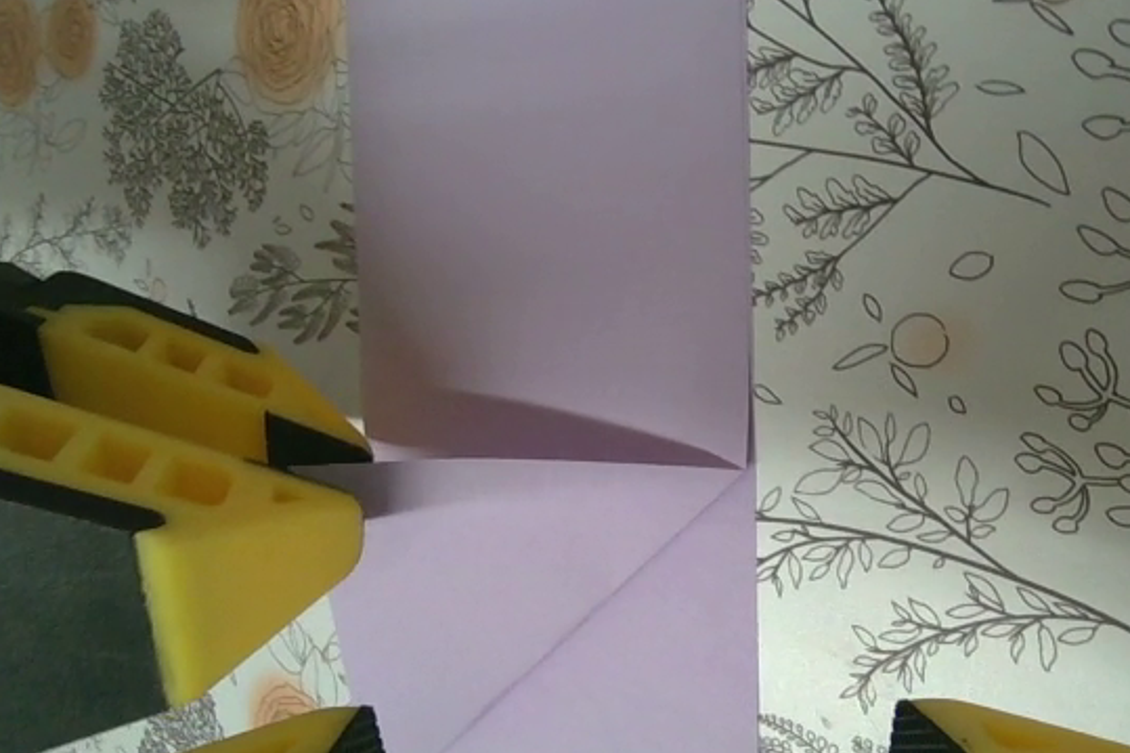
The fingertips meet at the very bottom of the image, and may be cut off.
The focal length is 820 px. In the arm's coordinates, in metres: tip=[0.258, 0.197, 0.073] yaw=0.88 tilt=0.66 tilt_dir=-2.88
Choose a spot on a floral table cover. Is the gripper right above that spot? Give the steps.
Floral table cover: pixel (1022, 179)
Going straight down, the gripper lands at: (821, 605)
Gap right in the picture ≈ 0.031 m
Gap up in the picture ≈ 0.069 m
Picture right, in the arm's axes = (cos(yaw), sin(yaw)) = (cos(0.88), sin(0.88)) = (0.637, 0.771)
Picture up, in the arm's axes = (-sin(yaw), cos(yaw)) = (-0.771, 0.637)
Move = gap right × picture right + gap up × picture up = 0.031 × (0.637, 0.771) + 0.069 × (-0.771, 0.637) = (-0.033, 0.068) m
Goal = tip + move = (0.258, 0.197) + (-0.033, 0.068) = (0.225, 0.265) m
Length of the move = √((-0.033)² + 0.068²) = 0.076 m
Lined up (within 0.02 m)? 0.076 ≥ 0.02, so no
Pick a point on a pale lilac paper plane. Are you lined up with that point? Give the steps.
Pale lilac paper plane: pixel (546, 613)
Going straight down, the gripper lands at: (821, 605)
Gap right in the picture ≈ -0.060 m
Gap up in the picture ≈ -0.011 m
Picture right, in the arm's axes = (cos(yaw), sin(yaw)) = (cos(0.88), sin(0.88)) = (0.637, 0.771)
Picture up, in the arm's axes = (-sin(yaw), cos(yaw)) = (-0.771, 0.637)
Move = gap right × picture right + gap up × picture up = -0.060 × (0.637, 0.771) + (-0.011) × (-0.771, 0.637) = (-0.030, -0.053) m
Goal = tip + move = (0.258, 0.197) + (-0.030, -0.053) = (0.228, 0.144) m
Length of the move = √((-0.030)² + (-0.053)²) = 0.061 m
Lined up (within 0.02 m)? 0.061 ≥ 0.02, so no
